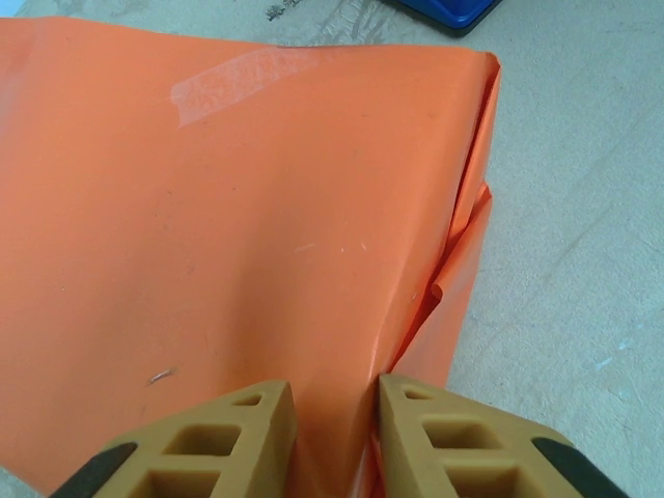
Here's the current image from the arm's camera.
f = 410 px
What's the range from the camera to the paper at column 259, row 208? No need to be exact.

About 0.10 meters.

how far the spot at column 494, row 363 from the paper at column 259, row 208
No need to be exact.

About 0.10 meters.

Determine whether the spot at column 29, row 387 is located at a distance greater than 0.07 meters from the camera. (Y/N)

Y.

